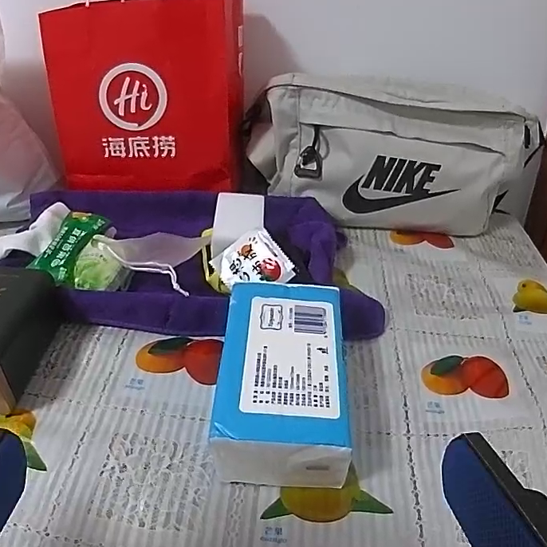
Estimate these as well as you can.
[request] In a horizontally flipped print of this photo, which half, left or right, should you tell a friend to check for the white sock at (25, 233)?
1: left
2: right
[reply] 2
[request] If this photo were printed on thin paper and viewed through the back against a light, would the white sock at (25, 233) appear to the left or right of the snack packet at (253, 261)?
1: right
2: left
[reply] 1
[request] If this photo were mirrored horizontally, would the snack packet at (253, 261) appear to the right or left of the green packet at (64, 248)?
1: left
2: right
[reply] 1
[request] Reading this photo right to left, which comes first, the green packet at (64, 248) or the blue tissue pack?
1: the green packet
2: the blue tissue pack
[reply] 2
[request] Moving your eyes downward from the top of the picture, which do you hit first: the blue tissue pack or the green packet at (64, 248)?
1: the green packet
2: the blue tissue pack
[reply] 1
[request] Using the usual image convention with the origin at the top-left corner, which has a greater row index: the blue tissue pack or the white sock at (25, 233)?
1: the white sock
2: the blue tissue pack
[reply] 2
